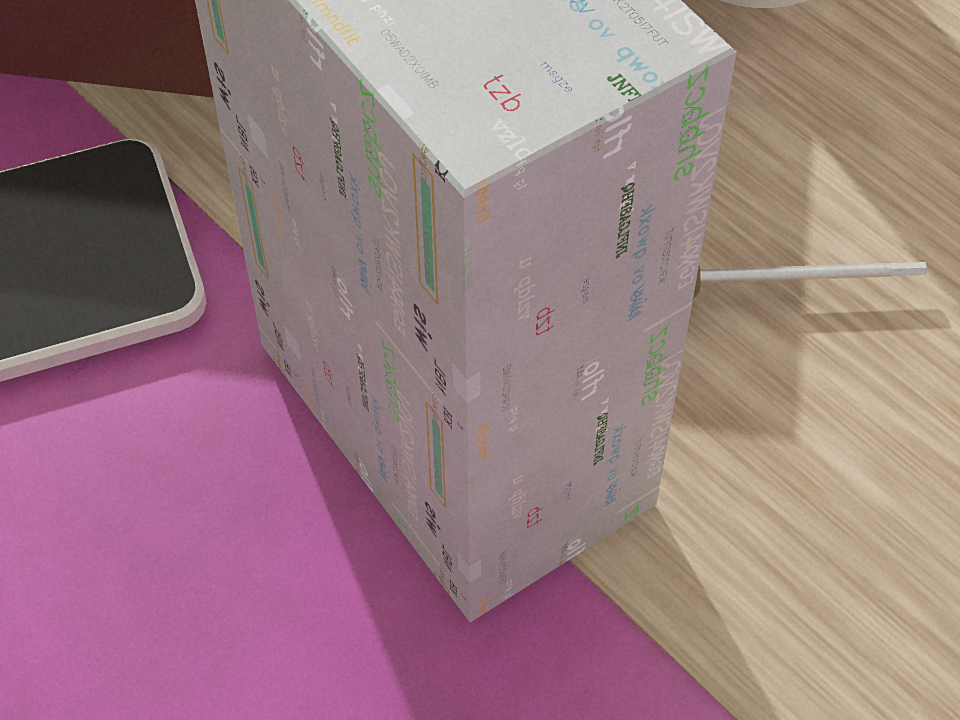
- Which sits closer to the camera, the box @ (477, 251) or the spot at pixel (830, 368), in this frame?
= box @ (477, 251)
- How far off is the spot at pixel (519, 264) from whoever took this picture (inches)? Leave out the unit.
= 11.7
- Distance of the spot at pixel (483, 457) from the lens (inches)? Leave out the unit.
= 13.5
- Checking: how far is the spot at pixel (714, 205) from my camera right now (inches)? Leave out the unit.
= 18.8
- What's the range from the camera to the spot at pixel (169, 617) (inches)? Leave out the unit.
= 16.1
